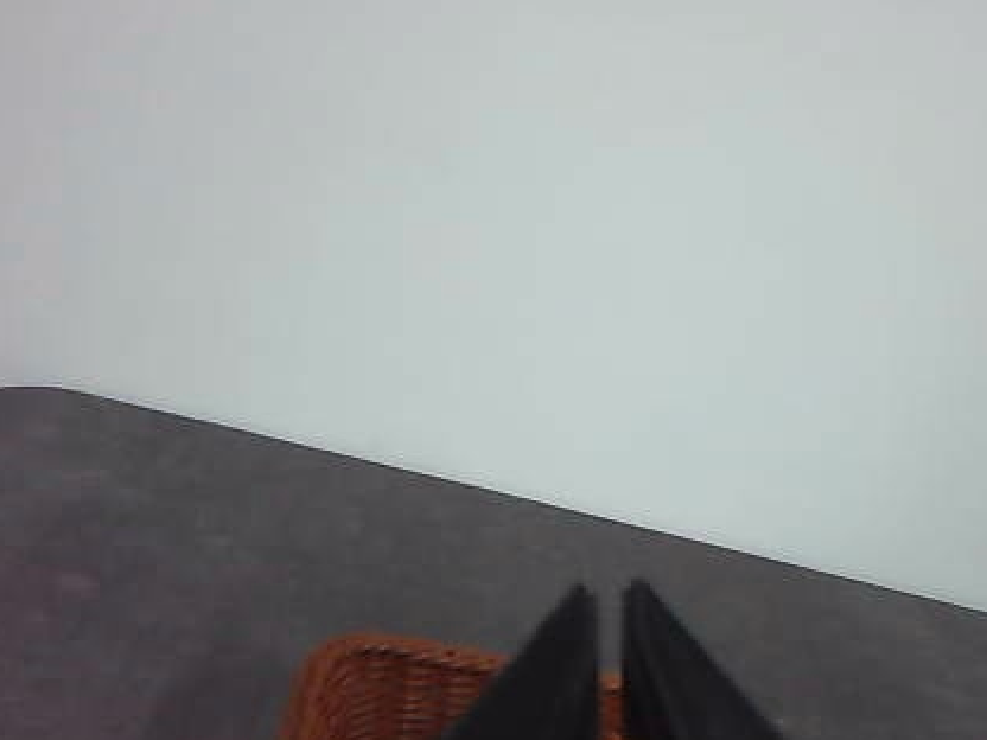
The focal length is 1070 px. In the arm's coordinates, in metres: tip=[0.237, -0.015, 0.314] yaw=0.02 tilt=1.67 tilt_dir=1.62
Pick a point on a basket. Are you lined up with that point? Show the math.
Basket: pixel (368, 738)
Where the gripper would land, going straight down: below the image
Gap right in the image ≈ -0.043 m
Gap up in the image ≈ 0.316 m
Image right, in the arm's axes = (cos(yaw), sin(yaw)) = (cos(0.02), sin(0.02)) = (1.000, 0.020)
Image up, in the arm's axes = (-sin(yaw), cos(yaw)) = (-0.020, 1.000)
Move = gap right × image right + gap up × image up = -0.043 × (1.000, 0.020) + 0.316 × (-0.020, 1.000) = (-0.049, 0.315) m
Goal = tip + move = (0.237, -0.015) + (-0.049, 0.315) = (0.188, 0.300) m
Length of the move = √((-0.049)² + 0.315²) = 0.319 m
Lined up (within 0.02 m)? 0.319 ≥ 0.02, so no
